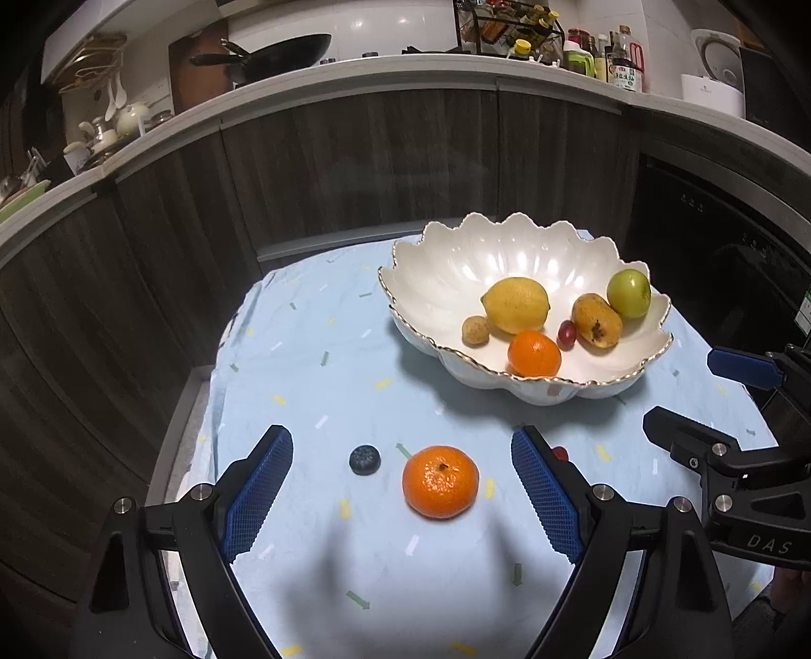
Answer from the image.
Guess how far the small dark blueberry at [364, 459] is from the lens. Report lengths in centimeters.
19.9 centimeters
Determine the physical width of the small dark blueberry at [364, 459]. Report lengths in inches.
0.9 inches
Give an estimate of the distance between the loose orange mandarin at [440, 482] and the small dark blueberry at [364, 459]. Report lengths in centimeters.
6.0 centimeters
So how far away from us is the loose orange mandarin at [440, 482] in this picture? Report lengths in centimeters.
16.1 centimeters
